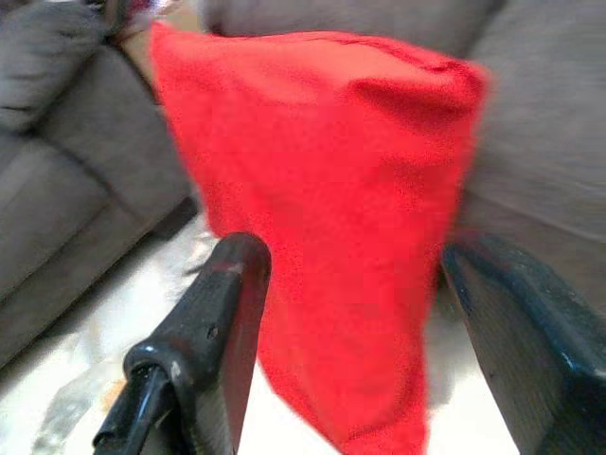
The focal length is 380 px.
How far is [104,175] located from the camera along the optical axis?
0.85 metres

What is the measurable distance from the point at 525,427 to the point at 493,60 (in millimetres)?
344

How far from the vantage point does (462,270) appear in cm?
9.2

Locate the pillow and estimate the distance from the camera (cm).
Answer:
(331, 190), 27.5 cm

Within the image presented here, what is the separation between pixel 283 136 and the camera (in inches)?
10.90

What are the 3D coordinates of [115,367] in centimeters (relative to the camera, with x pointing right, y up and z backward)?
(-41.1, -31.8, -84.4)

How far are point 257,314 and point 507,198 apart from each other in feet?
0.98

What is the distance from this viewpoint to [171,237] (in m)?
1.04

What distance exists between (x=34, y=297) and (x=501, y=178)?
95.3cm

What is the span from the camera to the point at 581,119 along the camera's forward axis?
0.906 ft

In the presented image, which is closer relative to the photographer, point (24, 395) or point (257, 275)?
point (257, 275)

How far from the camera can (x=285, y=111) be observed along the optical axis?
270 mm

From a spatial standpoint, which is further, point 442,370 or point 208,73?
point 442,370

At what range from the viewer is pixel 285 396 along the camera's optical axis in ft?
2.08

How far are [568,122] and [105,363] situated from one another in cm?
94.9

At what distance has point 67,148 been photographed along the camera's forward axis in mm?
805

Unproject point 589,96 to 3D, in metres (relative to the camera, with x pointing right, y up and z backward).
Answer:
(0.209, 0.092, -0.277)

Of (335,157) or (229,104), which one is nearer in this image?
(335,157)
